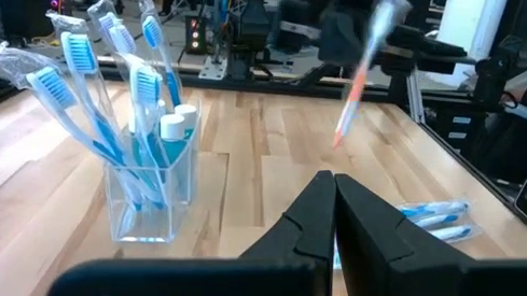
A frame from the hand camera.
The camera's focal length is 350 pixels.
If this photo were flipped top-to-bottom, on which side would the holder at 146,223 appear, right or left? left
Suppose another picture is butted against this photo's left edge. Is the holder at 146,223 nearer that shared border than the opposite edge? yes
